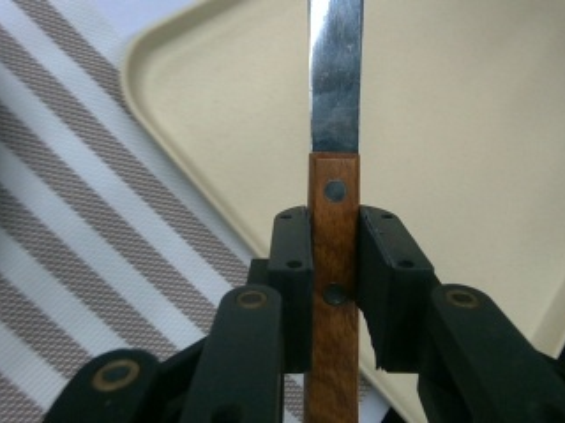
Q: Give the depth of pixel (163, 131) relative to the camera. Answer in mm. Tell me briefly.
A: Around 185 millimeters.
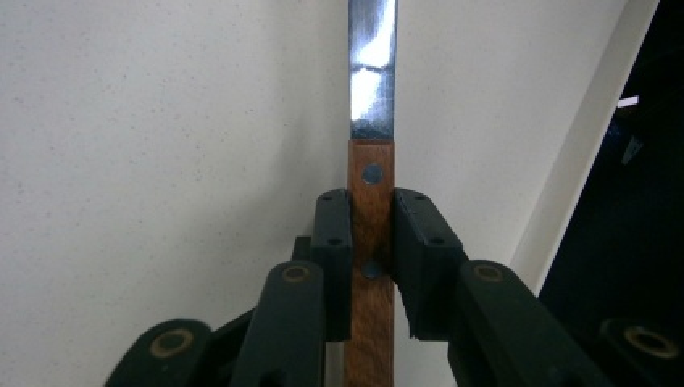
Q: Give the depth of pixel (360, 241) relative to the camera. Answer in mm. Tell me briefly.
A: Around 96 millimeters.
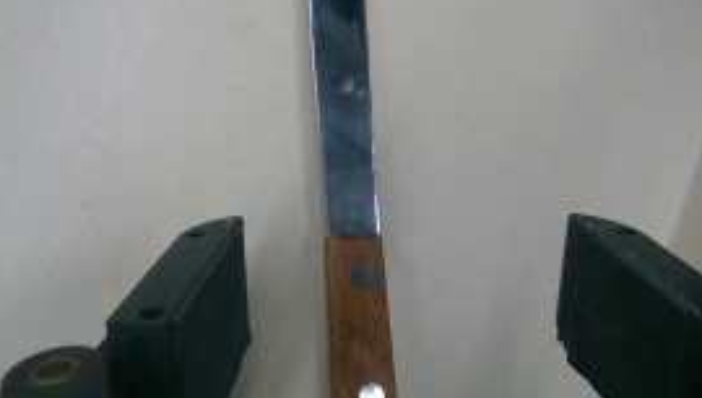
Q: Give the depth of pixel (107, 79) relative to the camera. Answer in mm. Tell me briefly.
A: Around 138 millimeters.
